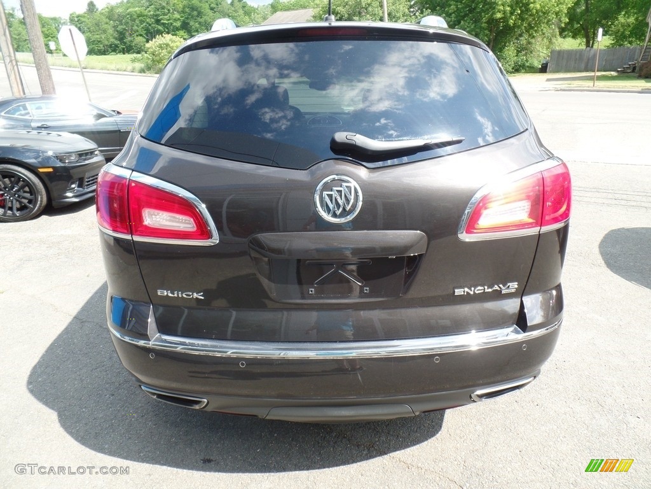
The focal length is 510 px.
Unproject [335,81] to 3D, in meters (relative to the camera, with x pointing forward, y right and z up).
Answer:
(2.09, 0.04, 0.66)

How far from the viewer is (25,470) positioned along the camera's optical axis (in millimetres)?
2408

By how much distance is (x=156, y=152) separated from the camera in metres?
2.05

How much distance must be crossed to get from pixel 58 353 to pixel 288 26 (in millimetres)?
2627

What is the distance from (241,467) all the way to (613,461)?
5.68 ft

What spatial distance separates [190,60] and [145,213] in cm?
73

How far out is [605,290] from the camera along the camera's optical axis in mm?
4254

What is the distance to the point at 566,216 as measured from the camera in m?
2.14

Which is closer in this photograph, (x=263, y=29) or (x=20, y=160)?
(x=263, y=29)

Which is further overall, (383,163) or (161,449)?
(161,449)

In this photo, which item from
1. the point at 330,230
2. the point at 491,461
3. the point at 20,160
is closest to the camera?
the point at 330,230

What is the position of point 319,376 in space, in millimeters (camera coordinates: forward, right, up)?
(1988, -23, -511)

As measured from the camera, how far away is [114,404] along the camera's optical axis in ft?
9.40

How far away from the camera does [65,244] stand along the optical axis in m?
5.74

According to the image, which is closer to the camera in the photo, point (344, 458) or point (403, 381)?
point (403, 381)

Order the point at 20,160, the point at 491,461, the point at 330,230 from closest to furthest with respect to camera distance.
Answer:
the point at 330,230, the point at 491,461, the point at 20,160

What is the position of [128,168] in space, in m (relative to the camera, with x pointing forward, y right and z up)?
(2.08, -0.80, 0.31)

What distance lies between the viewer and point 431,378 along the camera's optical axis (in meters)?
2.02

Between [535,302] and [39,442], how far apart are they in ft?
8.09

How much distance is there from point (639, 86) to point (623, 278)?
91.5 feet

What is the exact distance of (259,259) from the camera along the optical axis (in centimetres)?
196

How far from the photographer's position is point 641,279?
14.6 feet

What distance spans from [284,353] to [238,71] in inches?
45.6
